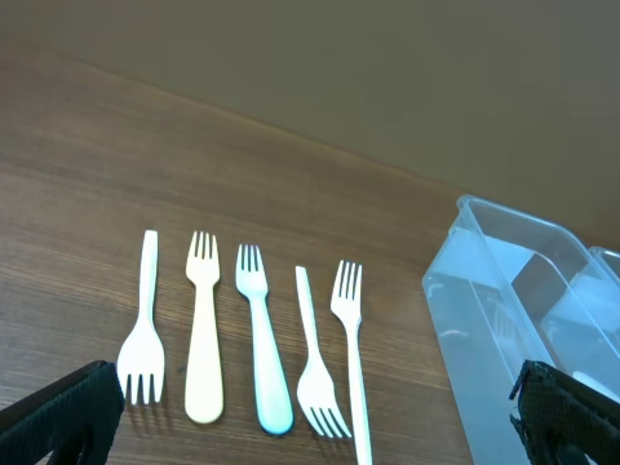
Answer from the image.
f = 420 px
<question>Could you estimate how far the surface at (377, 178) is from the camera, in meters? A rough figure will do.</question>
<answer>0.58 meters</answer>
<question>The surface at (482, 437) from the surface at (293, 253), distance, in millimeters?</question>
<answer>210 millimeters</answer>
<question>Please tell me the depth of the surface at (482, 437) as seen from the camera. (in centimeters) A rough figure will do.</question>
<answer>28 centimeters</answer>
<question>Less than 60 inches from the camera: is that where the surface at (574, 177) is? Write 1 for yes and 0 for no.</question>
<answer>1</answer>
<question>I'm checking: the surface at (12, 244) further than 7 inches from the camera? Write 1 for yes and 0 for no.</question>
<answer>1</answer>
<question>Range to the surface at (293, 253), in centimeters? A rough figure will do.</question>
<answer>39 centimeters</answer>
